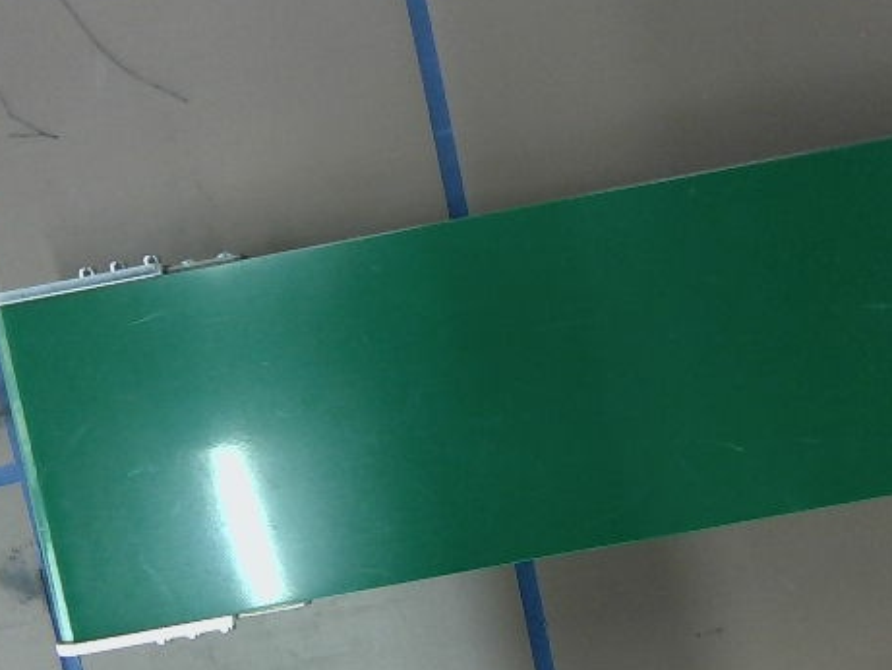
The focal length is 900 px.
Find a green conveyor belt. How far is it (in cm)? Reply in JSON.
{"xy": [562, 390], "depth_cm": 38.5}
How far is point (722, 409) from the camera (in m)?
0.384
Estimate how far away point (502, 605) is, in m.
0.463
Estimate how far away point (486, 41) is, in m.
0.440
